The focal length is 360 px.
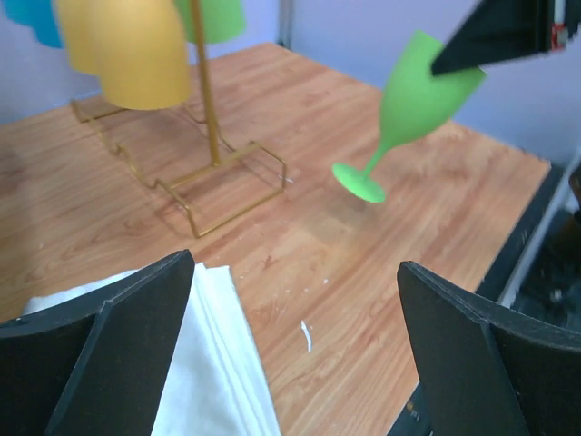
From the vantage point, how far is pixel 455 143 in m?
0.643

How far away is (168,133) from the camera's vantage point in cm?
58.7

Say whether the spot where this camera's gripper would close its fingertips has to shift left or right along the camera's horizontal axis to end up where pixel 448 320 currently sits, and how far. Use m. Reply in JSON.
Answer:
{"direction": "right", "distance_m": 0.044}

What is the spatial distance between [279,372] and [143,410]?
244mm

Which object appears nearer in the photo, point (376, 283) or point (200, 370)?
point (200, 370)

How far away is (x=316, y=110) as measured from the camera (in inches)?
26.87

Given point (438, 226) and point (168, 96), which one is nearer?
point (168, 96)

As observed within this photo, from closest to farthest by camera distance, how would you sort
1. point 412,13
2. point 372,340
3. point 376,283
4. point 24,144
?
point 372,340
point 376,283
point 24,144
point 412,13

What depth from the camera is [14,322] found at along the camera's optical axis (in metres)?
0.074

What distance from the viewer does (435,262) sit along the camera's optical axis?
1.453 feet

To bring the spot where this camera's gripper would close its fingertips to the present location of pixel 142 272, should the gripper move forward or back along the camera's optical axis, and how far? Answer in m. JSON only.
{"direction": "back", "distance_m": 0.032}

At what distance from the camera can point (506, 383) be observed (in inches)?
2.84

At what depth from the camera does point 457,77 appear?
1.037 ft

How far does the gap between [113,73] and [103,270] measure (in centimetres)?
21.6

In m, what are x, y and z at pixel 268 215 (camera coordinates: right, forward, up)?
(-0.037, 0.476, 0.007)

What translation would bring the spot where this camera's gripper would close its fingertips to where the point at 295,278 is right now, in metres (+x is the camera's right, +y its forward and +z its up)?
(0.000, 0.260, -0.047)

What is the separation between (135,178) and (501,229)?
1.720 feet

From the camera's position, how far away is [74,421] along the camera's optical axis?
76 mm

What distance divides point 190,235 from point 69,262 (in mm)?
136

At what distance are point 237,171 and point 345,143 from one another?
0.652 feet

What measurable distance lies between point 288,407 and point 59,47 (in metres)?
0.463

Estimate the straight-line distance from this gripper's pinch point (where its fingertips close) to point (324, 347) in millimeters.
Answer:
233

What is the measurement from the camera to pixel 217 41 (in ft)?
1.359

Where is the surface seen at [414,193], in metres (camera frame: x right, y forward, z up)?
(0.178, 0.534, 0.042)

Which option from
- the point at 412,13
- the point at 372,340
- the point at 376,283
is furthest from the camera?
the point at 412,13

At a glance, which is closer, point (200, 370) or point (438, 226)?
point (200, 370)

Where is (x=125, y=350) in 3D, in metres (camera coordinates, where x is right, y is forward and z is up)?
(-0.045, 0.093, -0.034)
